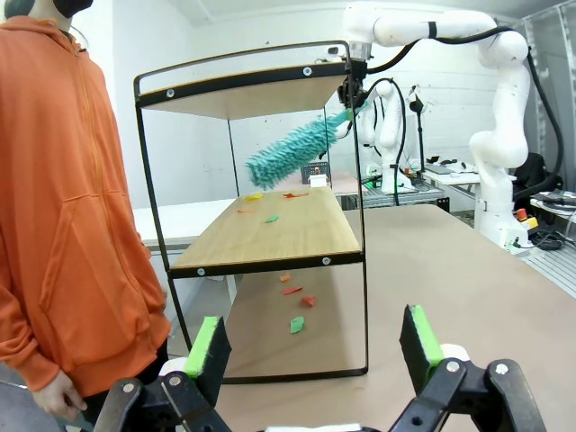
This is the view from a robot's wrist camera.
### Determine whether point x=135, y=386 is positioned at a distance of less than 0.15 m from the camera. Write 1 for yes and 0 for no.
1

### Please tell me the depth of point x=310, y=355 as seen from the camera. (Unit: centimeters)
40.6 cm.

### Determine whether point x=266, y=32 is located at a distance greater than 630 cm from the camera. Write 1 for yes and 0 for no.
0

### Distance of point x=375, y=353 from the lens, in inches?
15.4 in.

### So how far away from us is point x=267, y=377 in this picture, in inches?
14.2 in.

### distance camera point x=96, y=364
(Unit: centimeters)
42.1 cm.

